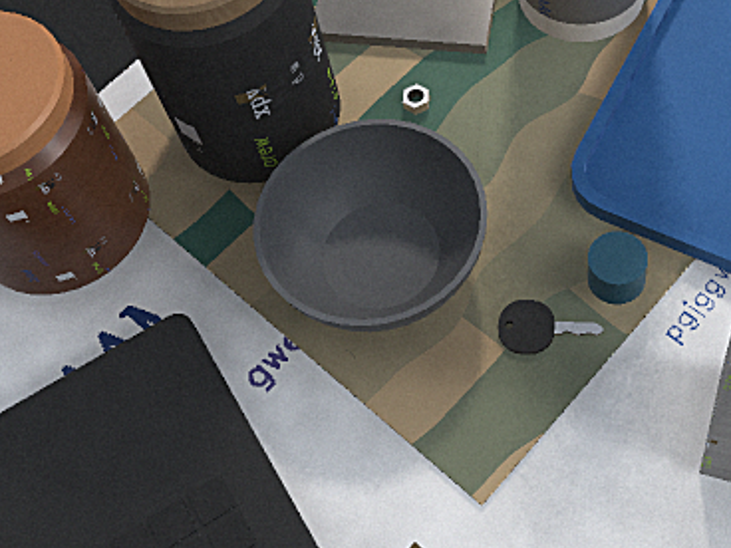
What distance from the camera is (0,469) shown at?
55.8cm

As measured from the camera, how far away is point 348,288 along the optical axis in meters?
0.578

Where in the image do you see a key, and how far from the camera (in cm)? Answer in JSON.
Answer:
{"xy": [537, 326], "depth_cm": 55.6}

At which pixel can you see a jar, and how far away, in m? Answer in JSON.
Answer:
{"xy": [12, 151], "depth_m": 0.505}

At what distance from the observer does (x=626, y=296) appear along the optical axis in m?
0.551

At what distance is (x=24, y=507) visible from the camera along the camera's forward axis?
21.61 inches

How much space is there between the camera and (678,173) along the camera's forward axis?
580 millimetres
